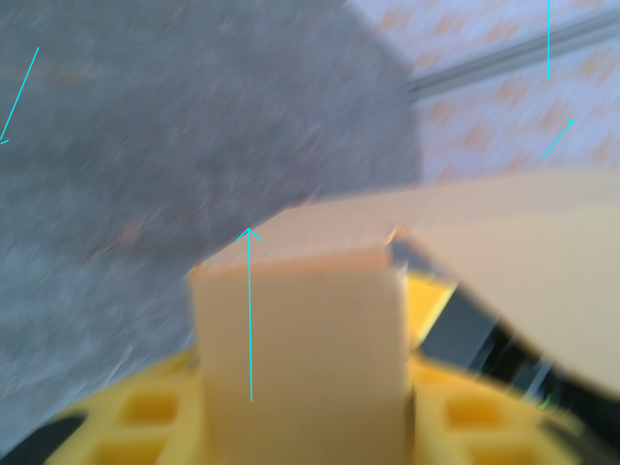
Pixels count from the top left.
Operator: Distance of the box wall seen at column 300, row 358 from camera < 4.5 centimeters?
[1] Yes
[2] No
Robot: 2
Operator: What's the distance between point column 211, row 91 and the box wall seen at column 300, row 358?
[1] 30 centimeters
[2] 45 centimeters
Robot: 1
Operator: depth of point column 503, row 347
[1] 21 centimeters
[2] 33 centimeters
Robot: 1
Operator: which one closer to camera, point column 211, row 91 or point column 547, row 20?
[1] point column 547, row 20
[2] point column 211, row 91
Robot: 2
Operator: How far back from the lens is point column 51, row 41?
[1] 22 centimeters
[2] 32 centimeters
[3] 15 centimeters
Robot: 1
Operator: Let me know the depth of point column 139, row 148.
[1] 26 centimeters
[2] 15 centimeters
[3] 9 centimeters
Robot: 1
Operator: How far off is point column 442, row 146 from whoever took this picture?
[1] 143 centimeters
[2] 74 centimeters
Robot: 2
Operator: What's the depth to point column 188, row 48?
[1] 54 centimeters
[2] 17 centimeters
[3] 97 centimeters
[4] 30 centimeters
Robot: 4
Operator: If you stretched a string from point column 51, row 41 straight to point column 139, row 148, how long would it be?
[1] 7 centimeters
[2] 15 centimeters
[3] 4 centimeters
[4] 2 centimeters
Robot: 1
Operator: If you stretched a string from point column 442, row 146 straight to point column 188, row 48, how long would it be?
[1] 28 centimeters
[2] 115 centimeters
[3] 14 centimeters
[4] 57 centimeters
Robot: 4
